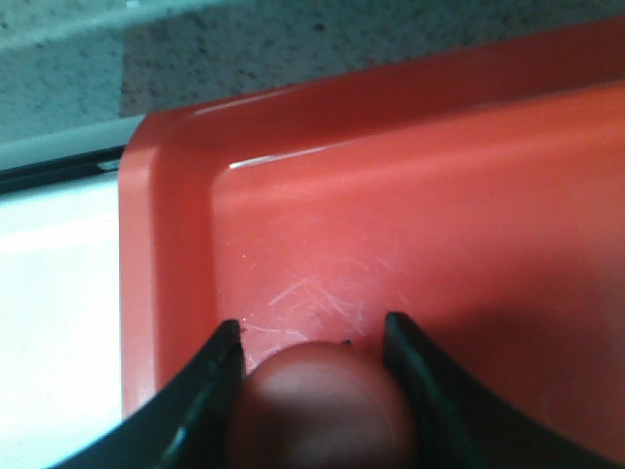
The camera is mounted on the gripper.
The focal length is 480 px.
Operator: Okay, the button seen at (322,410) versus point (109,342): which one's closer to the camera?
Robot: The button seen at (322,410) is nearer the lens.
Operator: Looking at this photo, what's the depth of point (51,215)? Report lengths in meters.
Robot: Its depth is about 0.213 m.
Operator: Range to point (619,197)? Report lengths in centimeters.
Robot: Point (619,197) sits about 16.6 cm away.
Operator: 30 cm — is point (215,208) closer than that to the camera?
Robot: Yes
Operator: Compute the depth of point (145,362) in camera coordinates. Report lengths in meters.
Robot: Around 0.156 m.
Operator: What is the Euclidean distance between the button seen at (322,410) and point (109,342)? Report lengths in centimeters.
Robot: Around 13.0 cm.
